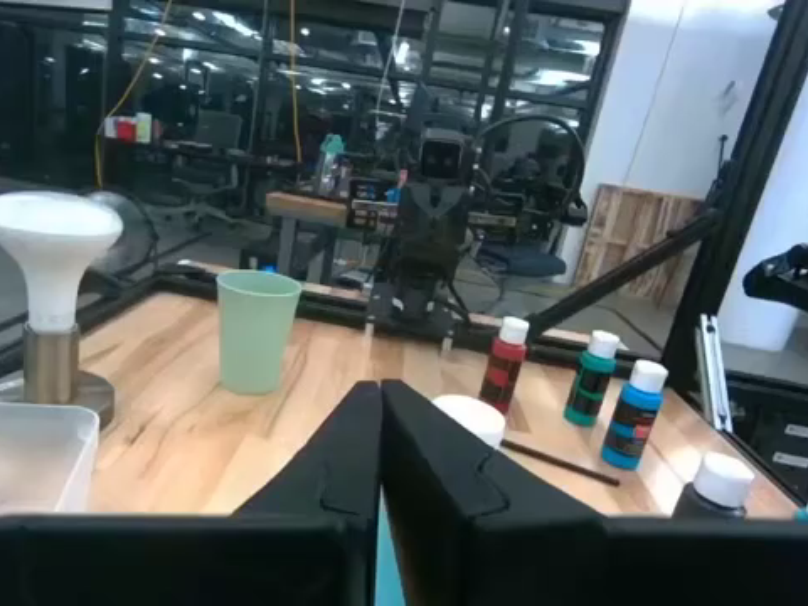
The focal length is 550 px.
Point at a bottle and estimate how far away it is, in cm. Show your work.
Pixel: (638, 406)
Edge pixels: (615, 466), (655, 362)
Apparent span = √((655 − 615)² + (466 − 362)²) = 111 px
Actual span ≈ 10.4 cm
Depth = focal length × actual span ÷ apparent span = 550 × 10.4 ÷ 111 = 51.5 cm
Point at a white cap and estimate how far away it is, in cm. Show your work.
Pixel: (473, 413)
Edge pixels: (448, 396), (504, 435)
Apparent span = √((504 − 448)² + (435 − 396)²) = 68 px
Actual span ≈ 2.5 cm
Depth = focal length × actual span ÷ apparent span = 550 × 2.5 ÷ 68 = 20.2 cm
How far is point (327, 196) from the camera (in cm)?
214.2
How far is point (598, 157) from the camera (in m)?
4.229
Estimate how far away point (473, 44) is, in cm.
397.7
